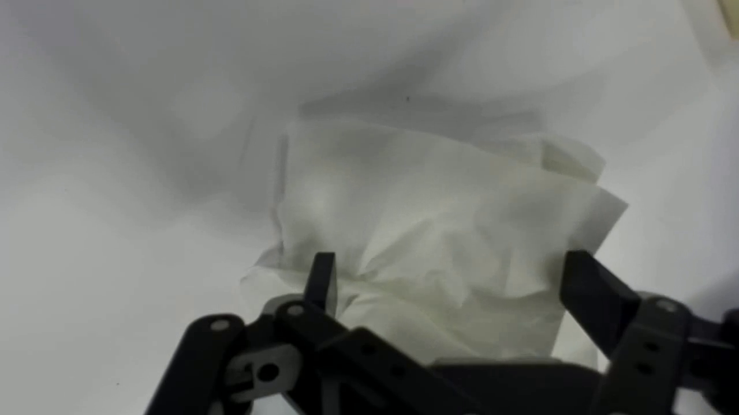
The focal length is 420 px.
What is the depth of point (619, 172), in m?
0.17
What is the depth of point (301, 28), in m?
0.15
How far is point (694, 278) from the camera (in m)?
0.20
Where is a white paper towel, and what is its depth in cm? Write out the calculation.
Position in the image: (450, 222)
Edge pixels: (284, 182), (560, 272)
Span in the image = √((560 - 284)² + (272 - 182)²) = 290 px
Real span ≈ 11.1 cm
Distance = focal length × real span / span in the image = 420 × 11.1 / 290 = 16.1 cm
